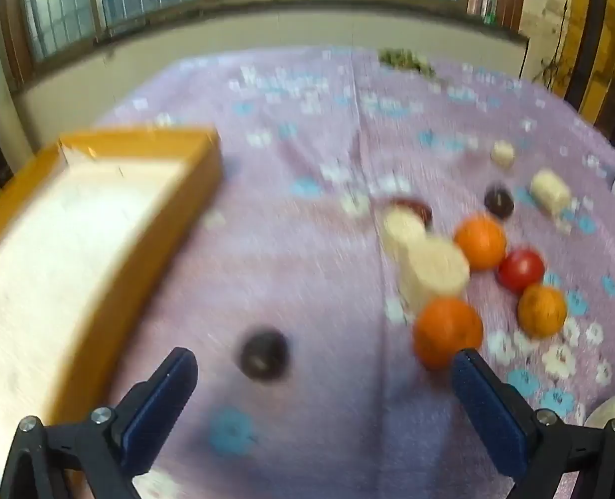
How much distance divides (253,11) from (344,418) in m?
1.337

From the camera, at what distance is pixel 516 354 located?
132mm

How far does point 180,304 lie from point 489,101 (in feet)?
1.645

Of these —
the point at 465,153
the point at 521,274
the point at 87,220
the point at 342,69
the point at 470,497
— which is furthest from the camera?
the point at 342,69

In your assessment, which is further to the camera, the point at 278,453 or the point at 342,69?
the point at 342,69

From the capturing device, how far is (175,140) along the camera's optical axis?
239 mm

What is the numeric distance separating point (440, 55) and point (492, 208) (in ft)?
4.010

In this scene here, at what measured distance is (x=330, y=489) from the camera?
0.326 ft

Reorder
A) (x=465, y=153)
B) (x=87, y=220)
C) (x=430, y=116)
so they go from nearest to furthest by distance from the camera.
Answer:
1. (x=87, y=220)
2. (x=465, y=153)
3. (x=430, y=116)

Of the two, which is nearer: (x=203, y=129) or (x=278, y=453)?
(x=278, y=453)

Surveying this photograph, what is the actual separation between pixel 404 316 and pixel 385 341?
0.019 meters

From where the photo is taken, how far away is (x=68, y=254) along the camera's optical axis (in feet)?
0.620

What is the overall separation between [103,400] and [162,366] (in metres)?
0.079

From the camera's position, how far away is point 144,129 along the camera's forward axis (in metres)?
0.239

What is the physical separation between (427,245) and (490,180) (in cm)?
14.4

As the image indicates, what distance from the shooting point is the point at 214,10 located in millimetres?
923

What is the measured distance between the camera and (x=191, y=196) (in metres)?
0.200

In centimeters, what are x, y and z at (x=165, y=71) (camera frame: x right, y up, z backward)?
(-31.0, 38.5, -52.7)

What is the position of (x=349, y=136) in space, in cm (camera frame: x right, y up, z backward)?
(3.9, 10.8, -27.6)

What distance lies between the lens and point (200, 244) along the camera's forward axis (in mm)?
195

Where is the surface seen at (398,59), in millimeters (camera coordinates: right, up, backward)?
(160, 349, -462)

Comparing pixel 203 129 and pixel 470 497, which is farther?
pixel 203 129

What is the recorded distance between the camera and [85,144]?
0.255 metres
